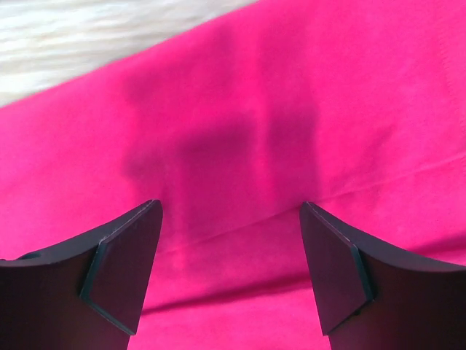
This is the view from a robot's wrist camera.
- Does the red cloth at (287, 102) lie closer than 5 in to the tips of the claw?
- yes
